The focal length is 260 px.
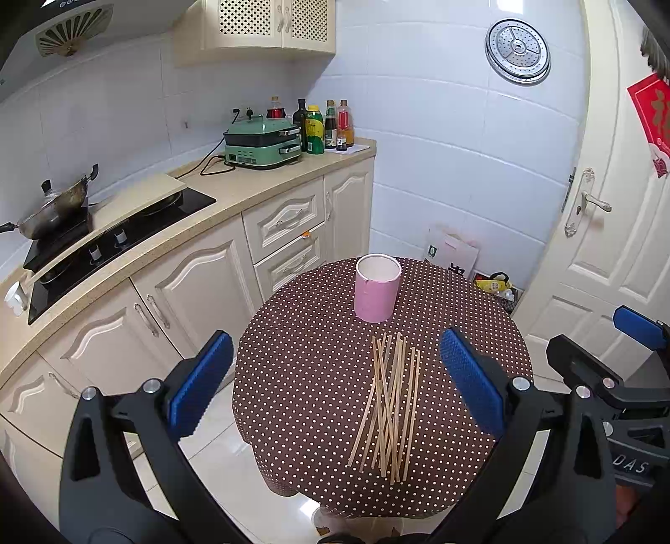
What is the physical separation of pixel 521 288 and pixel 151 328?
1.544 m

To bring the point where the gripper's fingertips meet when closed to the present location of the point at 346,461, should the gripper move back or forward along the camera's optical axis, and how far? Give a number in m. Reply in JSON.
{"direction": "forward", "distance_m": 0.141}

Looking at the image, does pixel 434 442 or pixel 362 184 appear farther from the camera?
pixel 362 184

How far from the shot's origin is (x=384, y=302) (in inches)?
17.41

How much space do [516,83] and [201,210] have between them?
123.5 cm

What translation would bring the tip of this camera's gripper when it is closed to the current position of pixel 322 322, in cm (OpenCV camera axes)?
(-2.6, 8.3, 34.8)

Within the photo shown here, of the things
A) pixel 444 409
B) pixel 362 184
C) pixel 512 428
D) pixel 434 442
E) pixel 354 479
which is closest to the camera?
pixel 512 428

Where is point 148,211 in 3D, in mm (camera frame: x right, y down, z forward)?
(-606, -156, 658)

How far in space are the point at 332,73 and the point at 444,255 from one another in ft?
3.559

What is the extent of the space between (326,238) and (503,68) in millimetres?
1110

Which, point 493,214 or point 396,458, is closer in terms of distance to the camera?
point 396,458

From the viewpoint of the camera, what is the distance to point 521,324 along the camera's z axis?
2.867 ft

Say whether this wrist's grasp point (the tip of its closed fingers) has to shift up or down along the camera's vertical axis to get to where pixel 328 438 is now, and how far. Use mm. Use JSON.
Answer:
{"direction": "down", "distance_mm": 217}

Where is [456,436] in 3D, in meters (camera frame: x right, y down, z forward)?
(0.179, 0.263, 0.288)

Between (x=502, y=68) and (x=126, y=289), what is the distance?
1471 millimetres

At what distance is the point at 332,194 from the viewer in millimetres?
1090

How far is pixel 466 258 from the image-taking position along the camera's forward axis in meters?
1.024

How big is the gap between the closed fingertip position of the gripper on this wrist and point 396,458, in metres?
0.278

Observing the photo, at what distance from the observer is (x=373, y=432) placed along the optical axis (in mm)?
306

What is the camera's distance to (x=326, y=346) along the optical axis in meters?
0.432

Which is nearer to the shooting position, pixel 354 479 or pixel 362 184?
pixel 354 479

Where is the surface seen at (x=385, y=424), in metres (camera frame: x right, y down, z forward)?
(0.072, 0.240, 0.317)

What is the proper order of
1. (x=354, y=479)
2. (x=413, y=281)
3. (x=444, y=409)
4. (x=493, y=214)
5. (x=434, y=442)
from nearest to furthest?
(x=354, y=479), (x=434, y=442), (x=444, y=409), (x=413, y=281), (x=493, y=214)

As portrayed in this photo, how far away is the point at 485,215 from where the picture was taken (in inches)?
40.44

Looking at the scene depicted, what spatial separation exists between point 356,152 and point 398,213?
1.304ft

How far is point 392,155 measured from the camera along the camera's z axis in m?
1.180

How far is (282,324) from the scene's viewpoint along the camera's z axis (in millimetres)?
472
